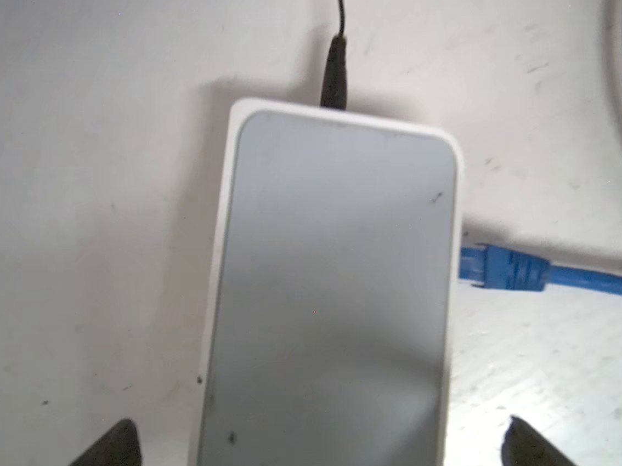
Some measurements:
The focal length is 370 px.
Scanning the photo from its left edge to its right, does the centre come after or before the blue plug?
before
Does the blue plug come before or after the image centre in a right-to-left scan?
before
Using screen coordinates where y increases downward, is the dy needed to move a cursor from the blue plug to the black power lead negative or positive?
negative
